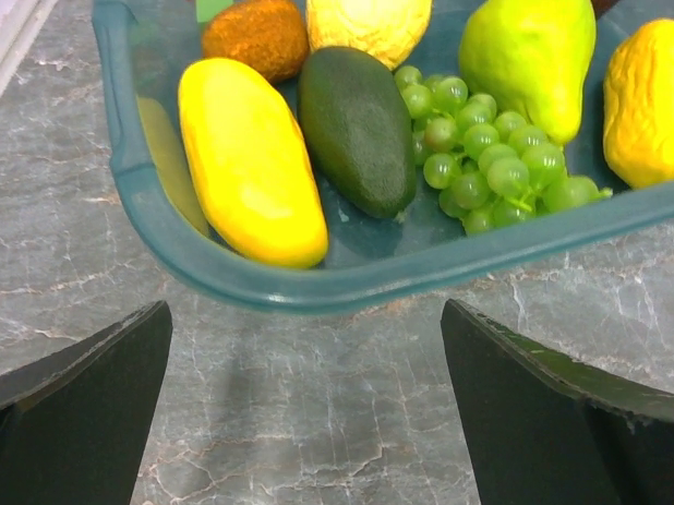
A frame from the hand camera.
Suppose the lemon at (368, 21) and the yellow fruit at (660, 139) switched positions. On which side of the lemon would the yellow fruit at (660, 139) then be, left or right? left
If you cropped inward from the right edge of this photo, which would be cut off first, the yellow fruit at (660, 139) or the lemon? the yellow fruit
